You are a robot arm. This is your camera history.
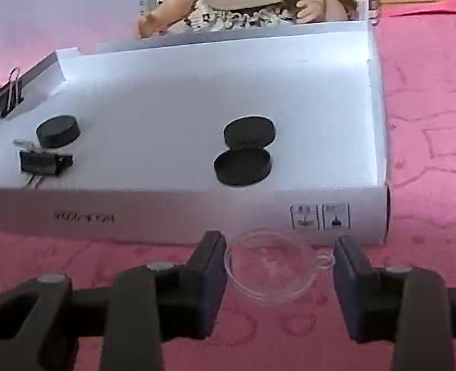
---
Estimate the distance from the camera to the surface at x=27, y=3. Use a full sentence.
The z-distance from the camera to the surface at x=27, y=3 is 20.6 in.
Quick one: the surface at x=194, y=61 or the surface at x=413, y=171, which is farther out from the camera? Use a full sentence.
Between the surface at x=413, y=171 and the surface at x=194, y=61, the more distant from the lens is the surface at x=194, y=61.
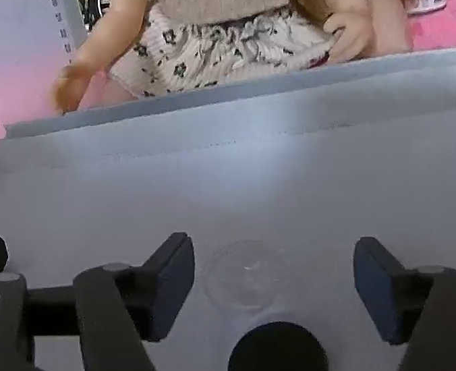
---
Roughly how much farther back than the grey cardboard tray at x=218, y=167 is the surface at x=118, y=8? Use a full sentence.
With the grey cardboard tray at x=218, y=167 set to zero depth, the surface at x=118, y=8 sits at 1.9 in.
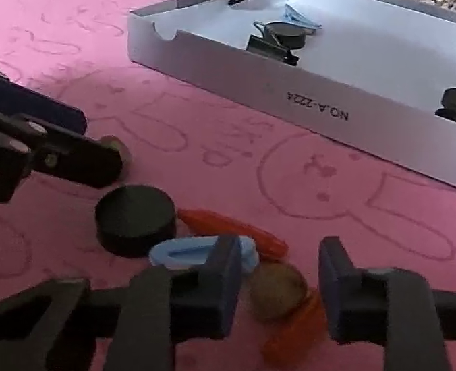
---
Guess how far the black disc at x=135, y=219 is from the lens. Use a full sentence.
The distance from the camera to the black disc at x=135, y=219 is 7.9 in.
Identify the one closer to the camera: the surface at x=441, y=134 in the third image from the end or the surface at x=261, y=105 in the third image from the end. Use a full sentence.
For the surface at x=441, y=134 in the third image from the end versus the surface at x=261, y=105 in the third image from the end, closer to the camera is the surface at x=441, y=134 in the third image from the end.
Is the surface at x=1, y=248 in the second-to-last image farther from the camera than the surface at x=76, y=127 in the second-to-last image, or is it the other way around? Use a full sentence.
Depth comparison of the surface at x=1, y=248 in the second-to-last image and the surface at x=76, y=127 in the second-to-last image: the farther is the surface at x=76, y=127 in the second-to-last image.
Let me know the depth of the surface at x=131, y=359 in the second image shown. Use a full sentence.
The camera is separated from the surface at x=131, y=359 in the second image shown by 2.7 in.
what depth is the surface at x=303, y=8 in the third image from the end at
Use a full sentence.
The camera sees the surface at x=303, y=8 in the third image from the end at a depth of 16.9 in.
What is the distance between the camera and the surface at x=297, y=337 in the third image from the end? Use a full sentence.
The depth at the surface at x=297, y=337 in the third image from the end is 7.9 in.
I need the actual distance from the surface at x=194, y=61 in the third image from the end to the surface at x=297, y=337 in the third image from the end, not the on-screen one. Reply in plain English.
Straight-line distance, the surface at x=194, y=61 in the third image from the end to the surface at x=297, y=337 in the third image from the end: 11.6 in.
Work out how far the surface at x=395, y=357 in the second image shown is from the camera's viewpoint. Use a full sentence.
The camera sees the surface at x=395, y=357 in the second image shown at a depth of 6.1 in.
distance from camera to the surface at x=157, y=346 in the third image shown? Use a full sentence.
The surface at x=157, y=346 in the third image shown appears at a camera distance of 2.8 in.
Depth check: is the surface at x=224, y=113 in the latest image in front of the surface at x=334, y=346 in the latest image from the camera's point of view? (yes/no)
no
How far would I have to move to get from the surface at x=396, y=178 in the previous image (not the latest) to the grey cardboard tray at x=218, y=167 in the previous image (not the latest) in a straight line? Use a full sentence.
In the real scene, the surface at x=396, y=178 in the previous image (not the latest) and the grey cardboard tray at x=218, y=167 in the previous image (not the latest) are separated by 3.3 in, point to point.
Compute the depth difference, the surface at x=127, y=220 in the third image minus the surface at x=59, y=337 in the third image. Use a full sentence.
Taking the surface at x=59, y=337 in the third image as the reference, the surface at x=127, y=220 in the third image is farther away by 5.0 in.
